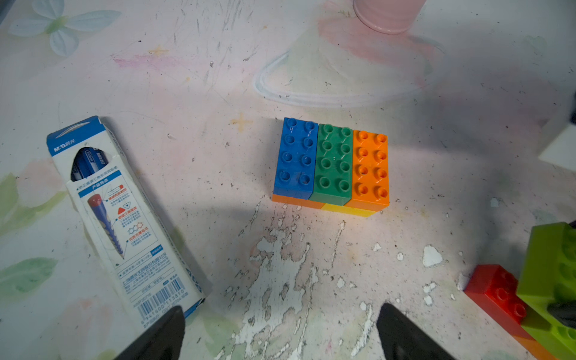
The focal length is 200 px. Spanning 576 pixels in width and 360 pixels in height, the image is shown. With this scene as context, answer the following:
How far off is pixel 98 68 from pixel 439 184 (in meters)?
0.403

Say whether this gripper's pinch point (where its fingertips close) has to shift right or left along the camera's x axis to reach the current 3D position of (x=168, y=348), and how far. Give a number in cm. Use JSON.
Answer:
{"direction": "left", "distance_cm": 4.4}

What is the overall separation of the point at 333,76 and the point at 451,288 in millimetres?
247

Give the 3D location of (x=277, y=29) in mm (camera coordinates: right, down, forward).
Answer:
(-6, -205, 272)

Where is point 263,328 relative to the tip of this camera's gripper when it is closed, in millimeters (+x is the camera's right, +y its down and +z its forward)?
(-15, 53, 70)

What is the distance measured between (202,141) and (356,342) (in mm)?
226

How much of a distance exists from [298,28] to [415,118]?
0.623ft

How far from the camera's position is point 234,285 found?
174mm

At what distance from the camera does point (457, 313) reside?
18.0 cm

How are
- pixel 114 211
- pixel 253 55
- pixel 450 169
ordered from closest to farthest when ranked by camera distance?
pixel 114 211, pixel 450 169, pixel 253 55

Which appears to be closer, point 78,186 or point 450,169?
point 78,186

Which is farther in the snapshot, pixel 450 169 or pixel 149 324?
pixel 450 169

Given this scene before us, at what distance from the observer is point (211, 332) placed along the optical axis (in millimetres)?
162

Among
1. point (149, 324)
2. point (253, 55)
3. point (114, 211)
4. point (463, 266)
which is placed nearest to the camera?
point (149, 324)

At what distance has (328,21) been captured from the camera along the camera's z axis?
0.928 ft

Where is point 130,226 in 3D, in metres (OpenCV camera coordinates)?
(-0.125, 0.026, 0.167)

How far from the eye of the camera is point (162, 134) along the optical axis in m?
0.213

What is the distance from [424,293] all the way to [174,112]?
0.990 feet

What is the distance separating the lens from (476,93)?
0.862 feet

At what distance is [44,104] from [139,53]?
109mm

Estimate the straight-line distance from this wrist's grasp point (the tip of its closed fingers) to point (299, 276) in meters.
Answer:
0.088

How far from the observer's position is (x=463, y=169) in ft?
0.742

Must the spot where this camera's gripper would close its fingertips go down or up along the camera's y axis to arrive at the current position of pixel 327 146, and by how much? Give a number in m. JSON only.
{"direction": "up", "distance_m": 0.087}

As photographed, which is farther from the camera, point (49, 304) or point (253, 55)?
point (253, 55)

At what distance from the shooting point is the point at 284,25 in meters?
0.275

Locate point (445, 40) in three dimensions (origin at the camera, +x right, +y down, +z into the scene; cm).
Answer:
(23.5, -20.4, 28.9)

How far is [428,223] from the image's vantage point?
8.02 inches
